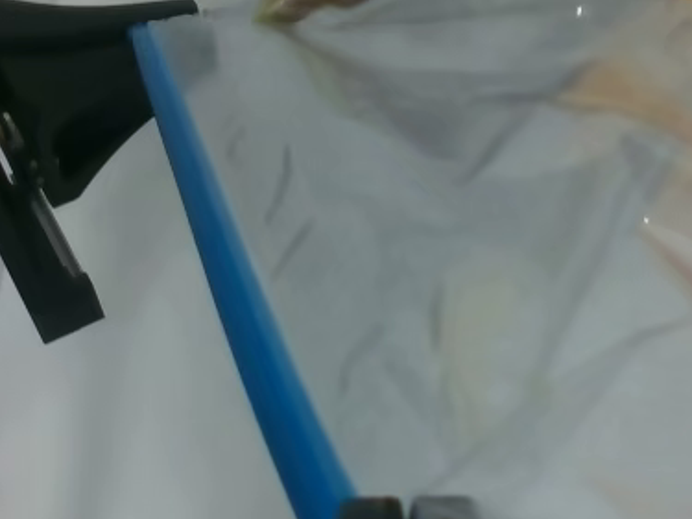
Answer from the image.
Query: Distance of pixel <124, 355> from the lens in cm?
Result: Looks like 58.7 cm.
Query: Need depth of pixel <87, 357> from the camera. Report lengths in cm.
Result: Its depth is about 62.3 cm.
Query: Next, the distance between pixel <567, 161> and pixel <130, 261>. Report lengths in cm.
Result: 30.5 cm
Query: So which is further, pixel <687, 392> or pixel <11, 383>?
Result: Pixel <11, 383>, it's more distant.
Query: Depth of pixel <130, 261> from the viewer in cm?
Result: About 60.2 cm.
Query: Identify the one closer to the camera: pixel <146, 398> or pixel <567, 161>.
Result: Pixel <567, 161> is nearer the lens.
